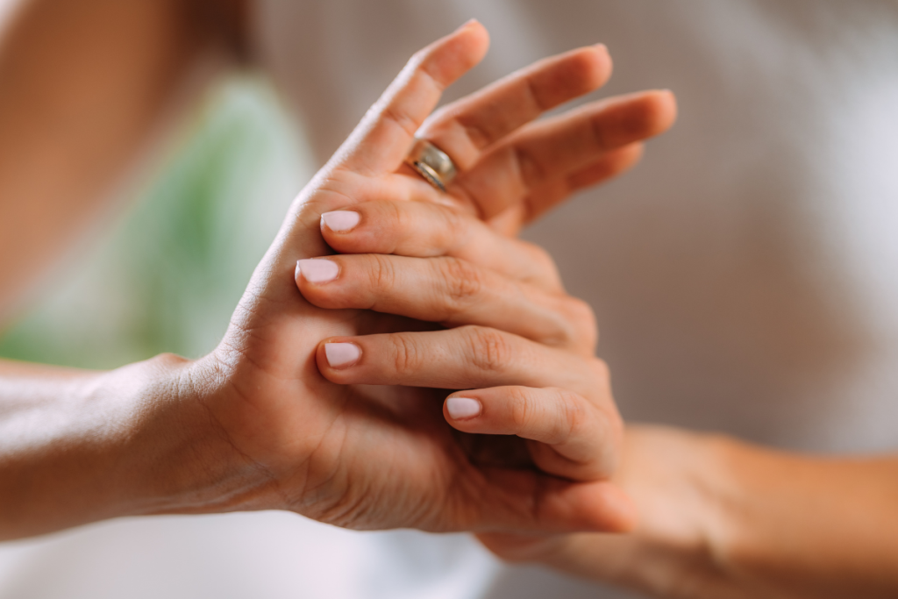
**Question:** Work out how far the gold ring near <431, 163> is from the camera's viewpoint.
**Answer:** 28.4 cm

